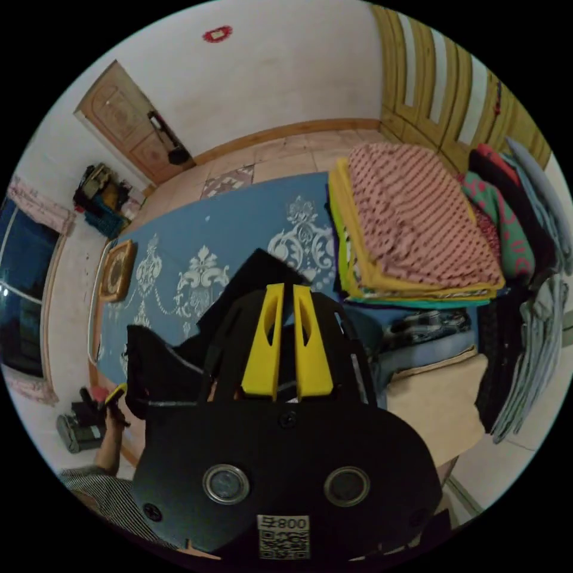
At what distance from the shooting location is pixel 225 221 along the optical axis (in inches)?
20.32

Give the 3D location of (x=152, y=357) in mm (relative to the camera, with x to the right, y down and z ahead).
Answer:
(-462, 227, 447)

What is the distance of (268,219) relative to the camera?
47.8 cm

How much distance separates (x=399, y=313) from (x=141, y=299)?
2.922 ft

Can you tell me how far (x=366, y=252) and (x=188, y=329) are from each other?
20.02 inches

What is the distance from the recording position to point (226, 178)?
4.219ft

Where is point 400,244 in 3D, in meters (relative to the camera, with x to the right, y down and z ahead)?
(0.134, -0.055, 0.163)

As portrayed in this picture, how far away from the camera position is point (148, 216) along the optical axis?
155.0 centimetres

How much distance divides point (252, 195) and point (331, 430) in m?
0.620

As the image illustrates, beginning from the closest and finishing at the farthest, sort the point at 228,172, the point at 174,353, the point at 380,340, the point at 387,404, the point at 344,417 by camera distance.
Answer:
the point at 344,417, the point at 387,404, the point at 380,340, the point at 174,353, the point at 228,172

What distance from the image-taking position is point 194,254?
0.517 m

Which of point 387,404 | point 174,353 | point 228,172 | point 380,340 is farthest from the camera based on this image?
point 228,172

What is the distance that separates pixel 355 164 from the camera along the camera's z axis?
9.08 inches

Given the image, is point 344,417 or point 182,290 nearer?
point 344,417

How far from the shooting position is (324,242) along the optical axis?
42.2cm

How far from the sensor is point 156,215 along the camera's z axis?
1474 millimetres

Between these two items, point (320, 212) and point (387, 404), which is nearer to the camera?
point (387, 404)

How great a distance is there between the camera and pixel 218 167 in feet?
4.531

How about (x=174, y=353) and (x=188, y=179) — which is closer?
(x=174, y=353)

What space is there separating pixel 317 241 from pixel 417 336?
329 mm

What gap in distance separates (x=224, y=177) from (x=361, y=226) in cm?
160.3

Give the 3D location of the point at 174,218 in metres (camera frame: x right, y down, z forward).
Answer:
(-0.489, -0.325, 0.603)

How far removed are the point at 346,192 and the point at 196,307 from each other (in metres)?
0.489
